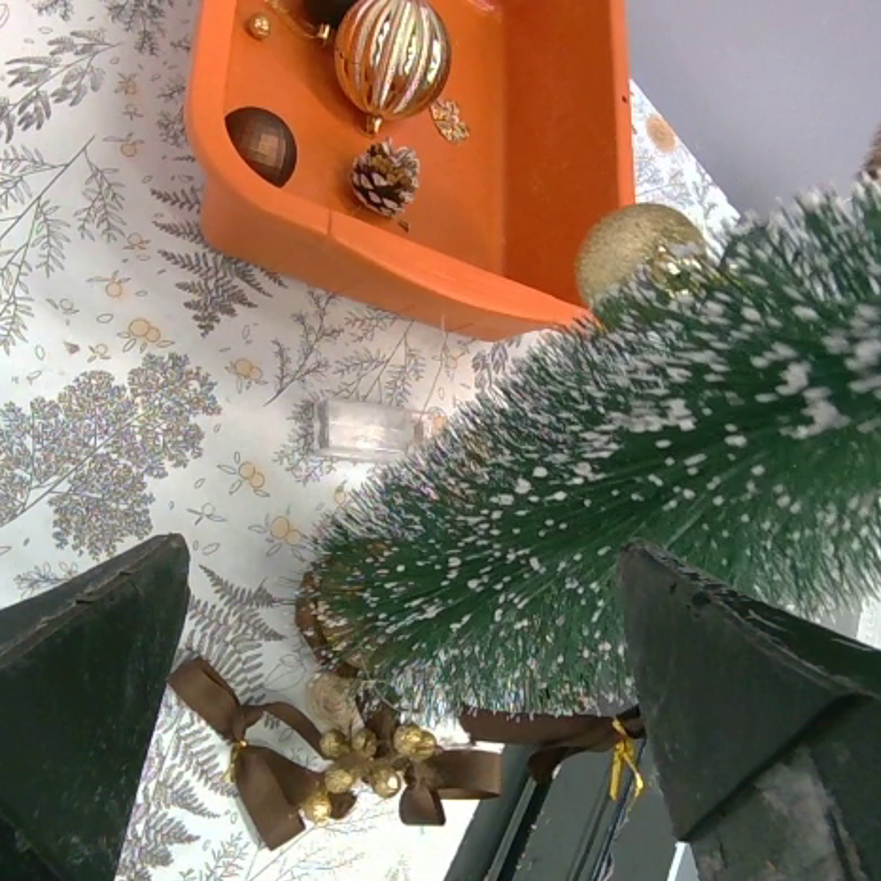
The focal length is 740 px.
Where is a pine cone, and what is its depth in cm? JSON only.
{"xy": [386, 178], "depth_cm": 45.5}
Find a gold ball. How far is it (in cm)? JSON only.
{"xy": [634, 235], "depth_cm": 21.1}
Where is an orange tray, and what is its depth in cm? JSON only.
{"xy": [503, 212], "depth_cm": 55.3}
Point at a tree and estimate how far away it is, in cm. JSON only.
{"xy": [785, 414], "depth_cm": 13.6}
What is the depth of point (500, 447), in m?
0.188
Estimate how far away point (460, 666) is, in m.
0.234
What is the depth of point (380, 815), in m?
0.404
